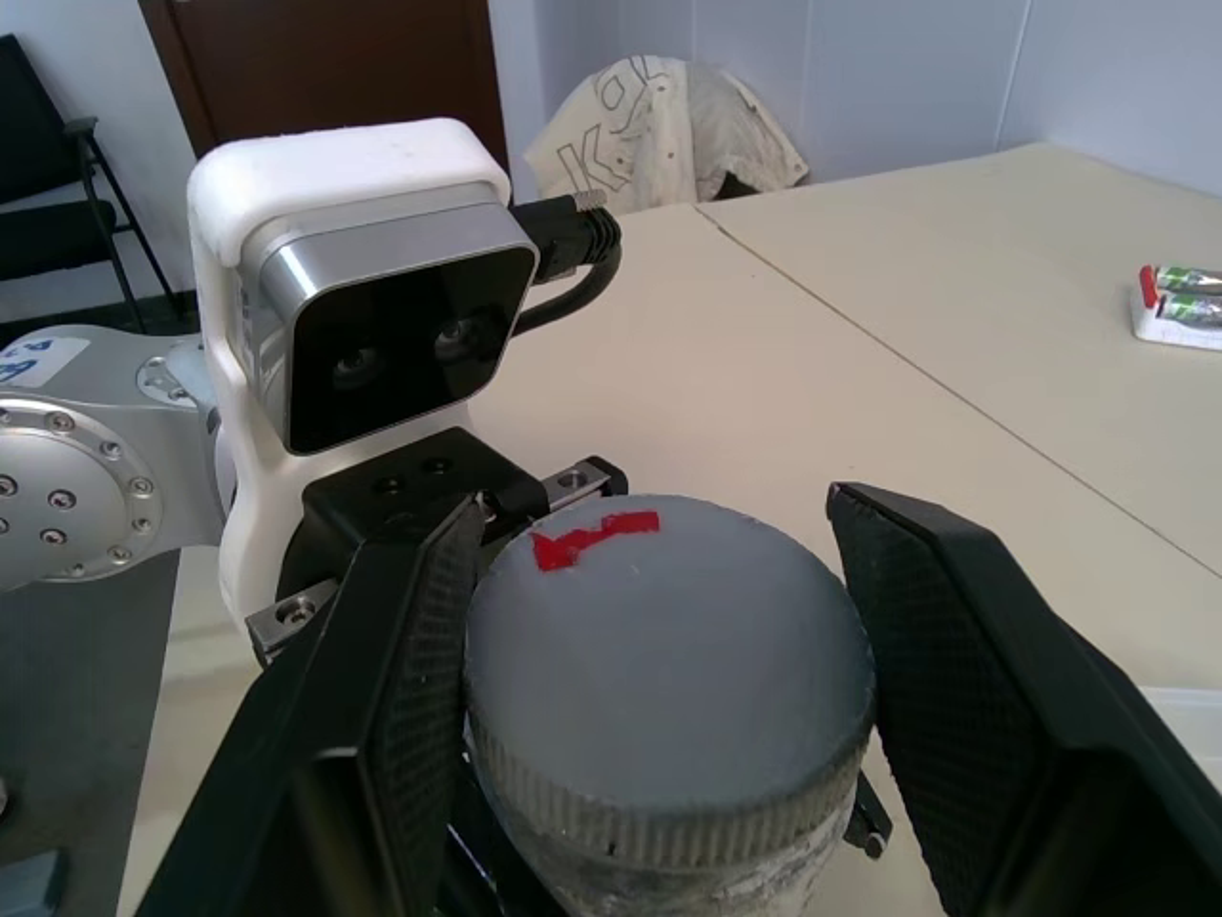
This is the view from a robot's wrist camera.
The width of the grey ribbed lid is 4 cm.
Relative to the camera, the grey ribbed lid sits at a depth of 8 cm.
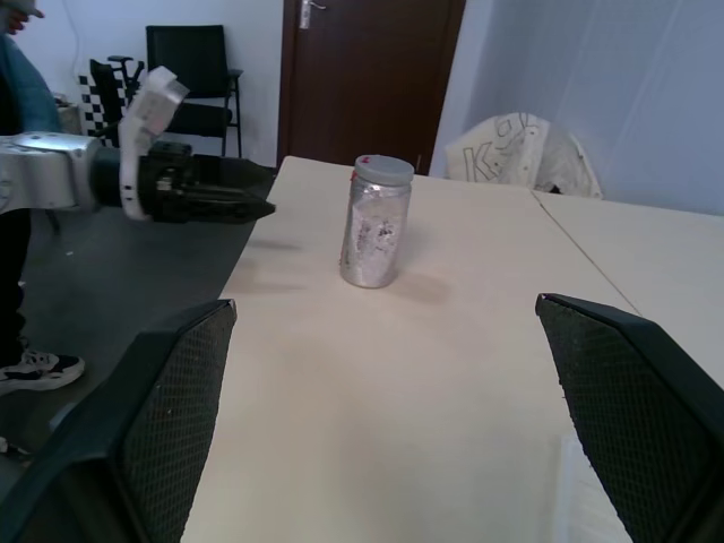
The width of the jar is 5 cm.
Relative to the camera, the jar sits at a depth of 38 cm.
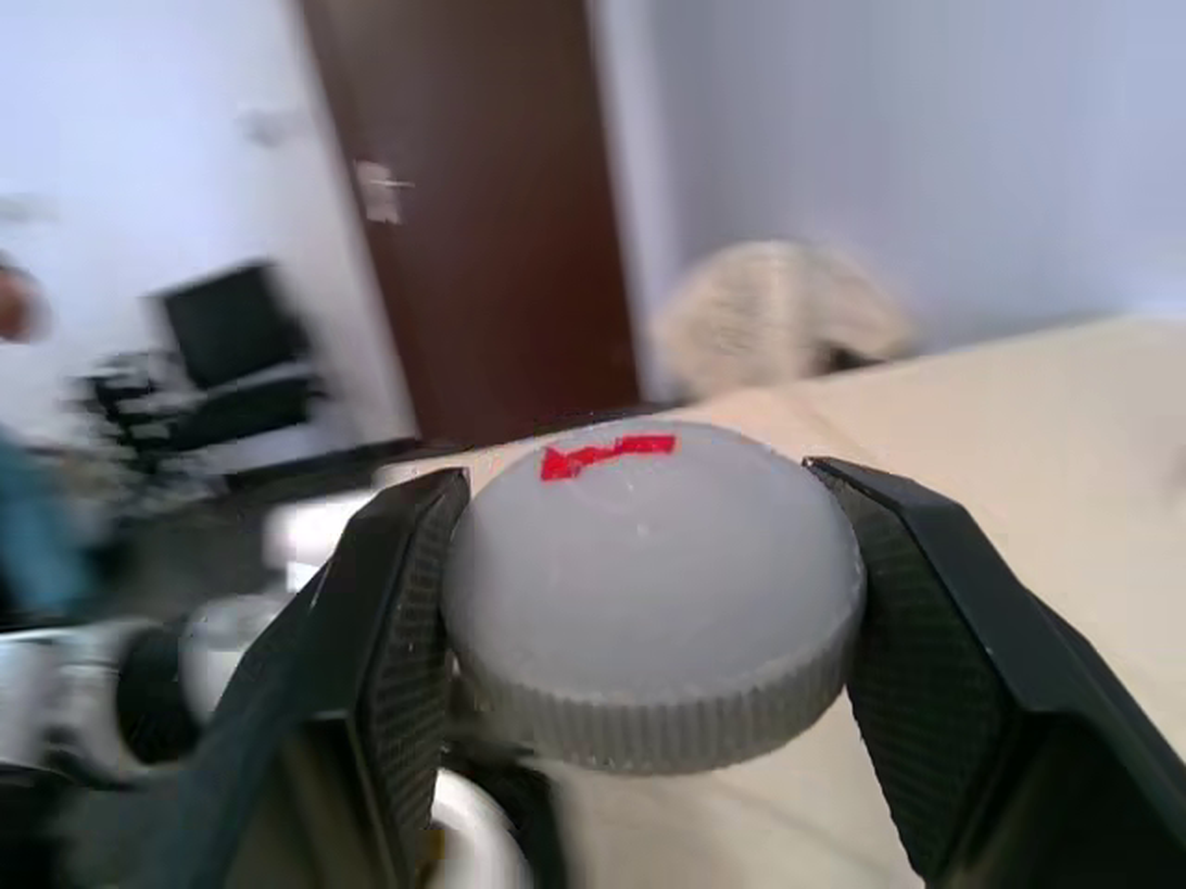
The width of the lid is 5 cm.
Relative to the camera, the lid sits at a depth of 7 cm.
